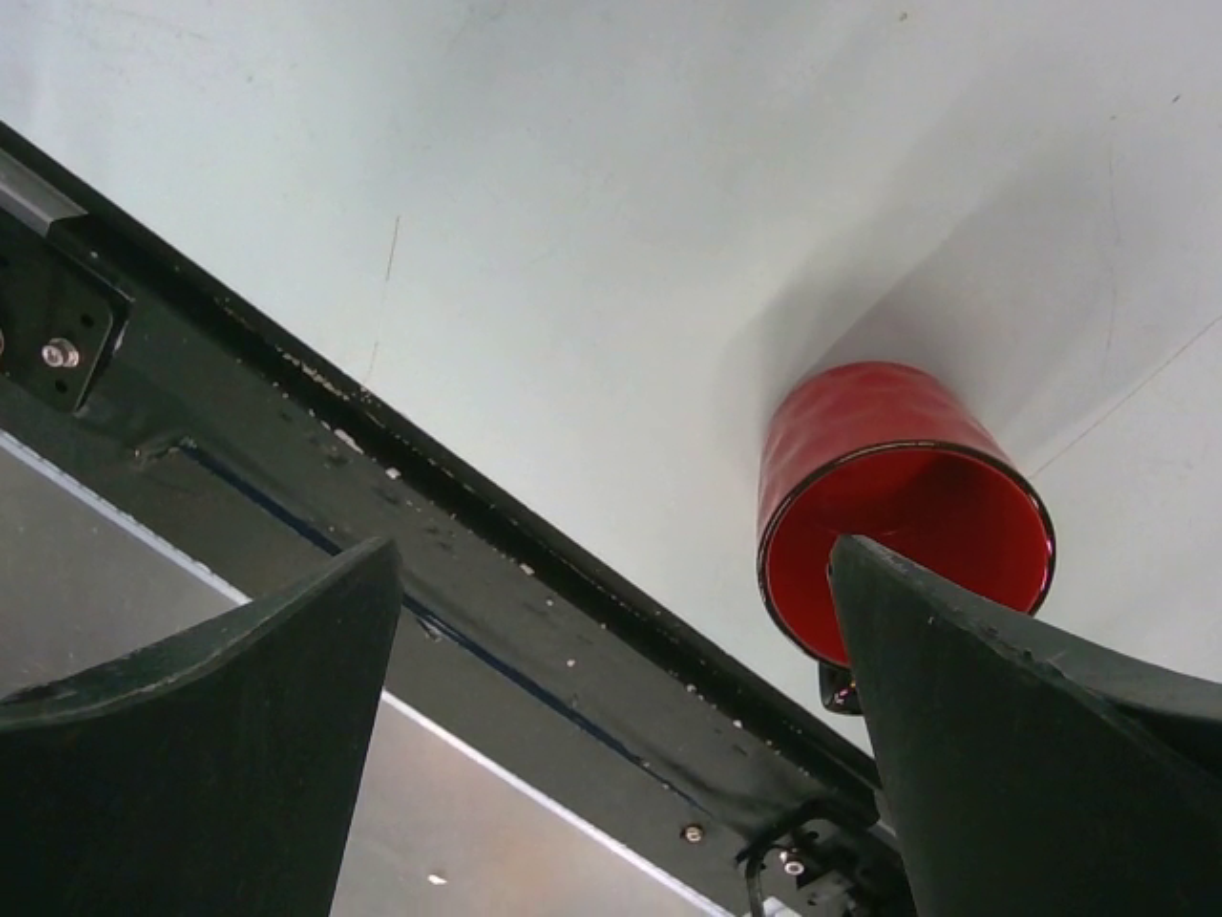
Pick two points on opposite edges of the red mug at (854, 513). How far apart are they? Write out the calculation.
Actual size ≈ 7.6 cm
Edge pixels: (758, 542), (1013, 466)
Size in pixels = sqrt((1013 - 758)^2 + (542 - 466)^2) = 266 px
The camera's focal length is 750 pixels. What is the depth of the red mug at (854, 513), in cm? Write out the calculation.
Depth = focal length * actual size / size in pixels = 750 * 7.6 / 266 = 21.4 cm
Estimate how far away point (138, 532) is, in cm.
37.8
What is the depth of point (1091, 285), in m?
0.264
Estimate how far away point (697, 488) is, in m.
0.324
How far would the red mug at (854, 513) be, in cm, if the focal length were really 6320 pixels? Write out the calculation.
Depth = focal length * actual size / size in pixels = 6320 * 7.6 / 266 = 180.6 cm
